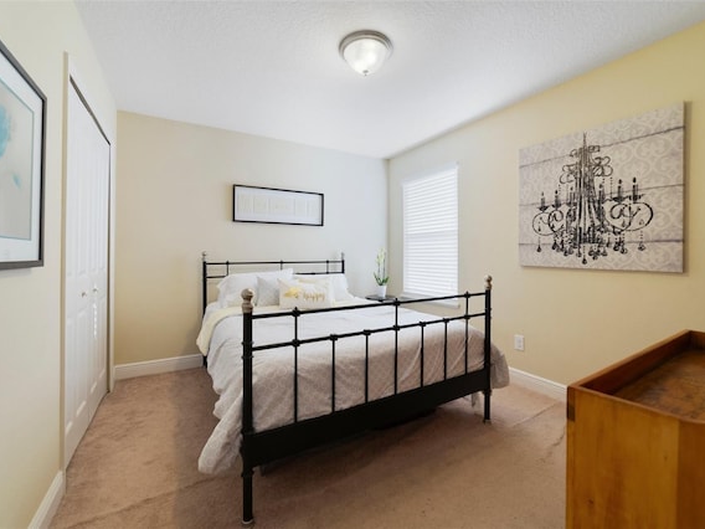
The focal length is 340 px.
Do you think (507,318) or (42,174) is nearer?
(42,174)

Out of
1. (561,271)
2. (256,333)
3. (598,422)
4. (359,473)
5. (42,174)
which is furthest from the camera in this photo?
(561,271)

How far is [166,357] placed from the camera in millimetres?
3380

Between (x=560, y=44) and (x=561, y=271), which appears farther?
(x=561, y=271)

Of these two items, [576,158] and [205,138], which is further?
[205,138]

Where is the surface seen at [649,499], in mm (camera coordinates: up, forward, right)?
(-532, 737, 674)

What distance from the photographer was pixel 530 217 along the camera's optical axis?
2.76 metres

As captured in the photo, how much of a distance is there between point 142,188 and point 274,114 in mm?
1430

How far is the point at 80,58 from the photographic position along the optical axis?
198cm

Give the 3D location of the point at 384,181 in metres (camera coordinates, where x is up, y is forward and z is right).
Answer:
(1.14, 4.65, 0.45)

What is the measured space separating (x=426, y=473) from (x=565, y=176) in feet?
7.51

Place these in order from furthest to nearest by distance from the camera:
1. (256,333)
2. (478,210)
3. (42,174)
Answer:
(478,210)
(256,333)
(42,174)

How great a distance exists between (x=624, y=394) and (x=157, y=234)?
3.64 metres

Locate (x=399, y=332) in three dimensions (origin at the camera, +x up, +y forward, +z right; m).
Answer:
(-0.41, 2.06, 0.29)

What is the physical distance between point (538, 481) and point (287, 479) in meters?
1.30

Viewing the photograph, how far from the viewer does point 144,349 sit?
3.29 m

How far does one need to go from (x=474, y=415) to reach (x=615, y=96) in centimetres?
244

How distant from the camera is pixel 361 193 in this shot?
4.47 meters

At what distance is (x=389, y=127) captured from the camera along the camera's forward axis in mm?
3462

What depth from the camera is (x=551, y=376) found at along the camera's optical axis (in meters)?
2.67

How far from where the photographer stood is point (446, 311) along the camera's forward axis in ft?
12.2

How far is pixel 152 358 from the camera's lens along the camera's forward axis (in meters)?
3.32

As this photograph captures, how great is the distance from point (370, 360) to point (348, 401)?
24 centimetres
